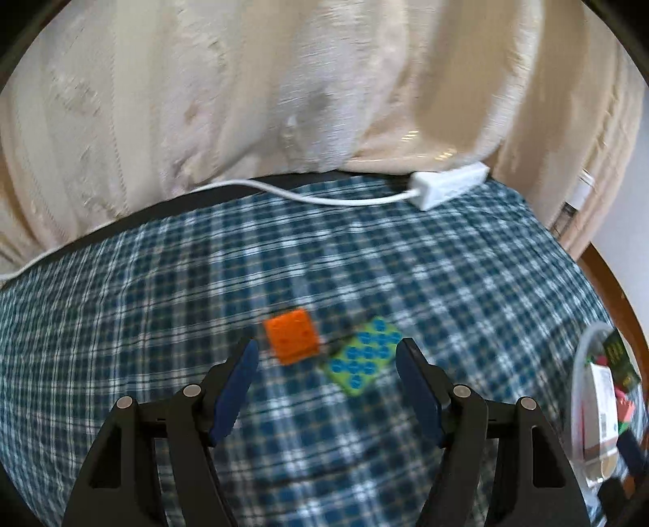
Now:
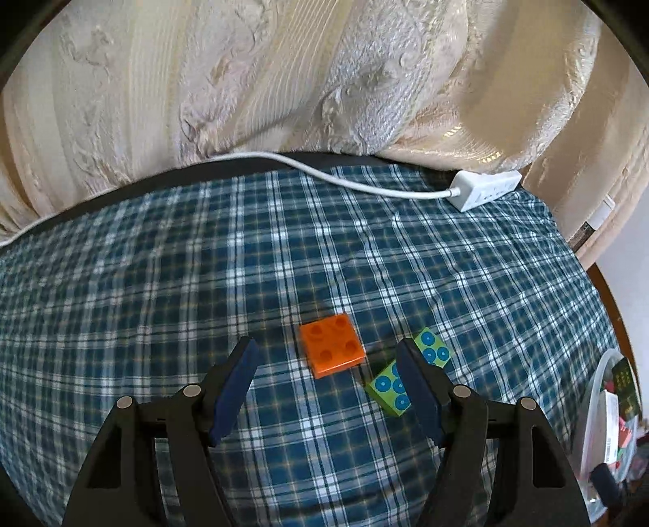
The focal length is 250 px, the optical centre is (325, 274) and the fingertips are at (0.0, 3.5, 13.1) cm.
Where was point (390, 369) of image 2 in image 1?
[344, 353]
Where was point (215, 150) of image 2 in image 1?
[196, 182]
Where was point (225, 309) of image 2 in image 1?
[209, 314]
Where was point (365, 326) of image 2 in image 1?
[324, 320]
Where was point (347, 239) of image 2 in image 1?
[311, 248]
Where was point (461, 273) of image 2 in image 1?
[420, 266]
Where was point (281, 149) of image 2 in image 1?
[255, 175]
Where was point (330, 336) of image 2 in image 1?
[289, 328]
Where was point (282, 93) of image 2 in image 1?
[246, 125]
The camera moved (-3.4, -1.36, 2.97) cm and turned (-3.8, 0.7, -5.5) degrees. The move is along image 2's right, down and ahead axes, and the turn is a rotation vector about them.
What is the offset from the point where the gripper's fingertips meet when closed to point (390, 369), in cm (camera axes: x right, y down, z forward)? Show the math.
In image 1: (344, 353)
Lens distortion: too large to triangulate
Estimated depth ≈ 14.2 cm
Right of the camera ≈ 4.0 cm
Down from the camera ≈ 5.8 cm
From the fingertips = (right, down, depth) − fingertips = (4.0, 5.8, 14.2) − (0.0, 3.5, 13.1) = (4.0, 2.3, 1.1) cm
Between the fingers? no
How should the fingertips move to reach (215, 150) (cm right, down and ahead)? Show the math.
In image 1: (196, 182)
Lens distortion: too large to triangulate
Estimated depth ≈ 25.6 cm
Right of the camera ≈ -13.4 cm
Down from the camera ≈ -15.1 cm
From the fingertips = (right, down, depth) − fingertips = (-13.4, -15.1, 25.6) − (0.0, 3.5, 13.1) = (-13.4, -18.6, 12.5) cm
Between the fingers? no
